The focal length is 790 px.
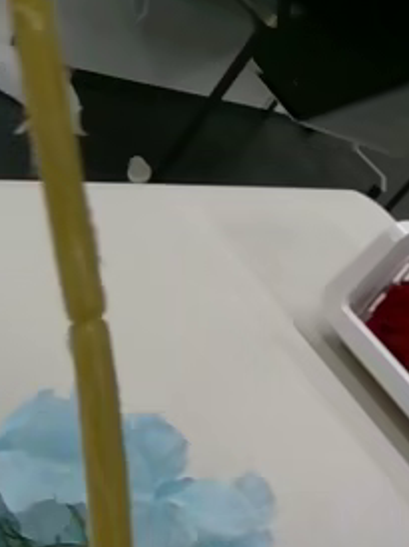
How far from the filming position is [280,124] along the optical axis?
4.129 meters

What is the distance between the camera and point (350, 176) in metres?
4.132

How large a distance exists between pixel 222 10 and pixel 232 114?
706mm

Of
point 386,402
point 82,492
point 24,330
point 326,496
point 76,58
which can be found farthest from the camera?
point 76,58

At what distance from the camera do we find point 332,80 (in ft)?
0.396

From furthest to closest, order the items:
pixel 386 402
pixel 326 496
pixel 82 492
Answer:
1. pixel 386 402
2. pixel 326 496
3. pixel 82 492

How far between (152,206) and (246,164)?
2.689 m

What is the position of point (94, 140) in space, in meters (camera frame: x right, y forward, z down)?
(-0.379, 2.671, -0.459)

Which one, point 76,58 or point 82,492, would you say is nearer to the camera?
point 82,492

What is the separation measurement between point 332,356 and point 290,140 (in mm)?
3396

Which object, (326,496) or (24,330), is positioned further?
(326,496)

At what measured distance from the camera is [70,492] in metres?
0.296

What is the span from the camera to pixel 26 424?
314mm

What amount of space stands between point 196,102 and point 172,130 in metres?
0.407

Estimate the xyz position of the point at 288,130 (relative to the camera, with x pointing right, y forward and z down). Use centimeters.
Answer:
(42.9, 410.9, -74.4)

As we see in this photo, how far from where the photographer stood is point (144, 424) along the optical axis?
33.2 cm

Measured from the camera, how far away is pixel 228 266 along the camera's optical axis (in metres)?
0.723

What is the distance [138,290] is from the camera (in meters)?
0.603

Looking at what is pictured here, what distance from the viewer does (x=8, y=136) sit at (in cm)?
233.2

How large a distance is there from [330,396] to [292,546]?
7.31 inches

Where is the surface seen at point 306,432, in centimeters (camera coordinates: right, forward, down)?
(7.5, 59.8, 11.8)

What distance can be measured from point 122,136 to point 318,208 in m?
1.939
